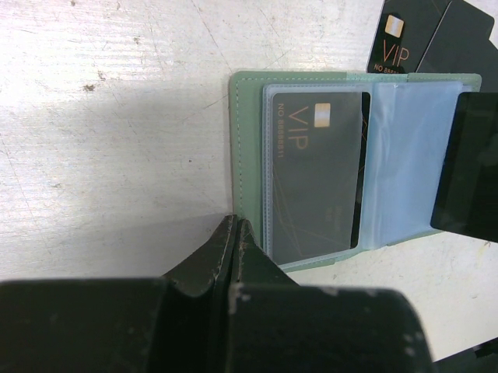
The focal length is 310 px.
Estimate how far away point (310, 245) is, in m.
0.163
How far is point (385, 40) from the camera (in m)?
0.158
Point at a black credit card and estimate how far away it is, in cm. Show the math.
Position in the image: (319, 137)
Opposite edges: (319, 256), (320, 93)
Apparent size = √((320 - 319)² + (256 - 93)²) = 163 px
Physical size ≈ 8.5 cm
Distance from the camera = focal length × physical size / apparent size = 310 × 8.5 / 163 = 16.2 cm
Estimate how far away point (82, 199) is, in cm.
12.5
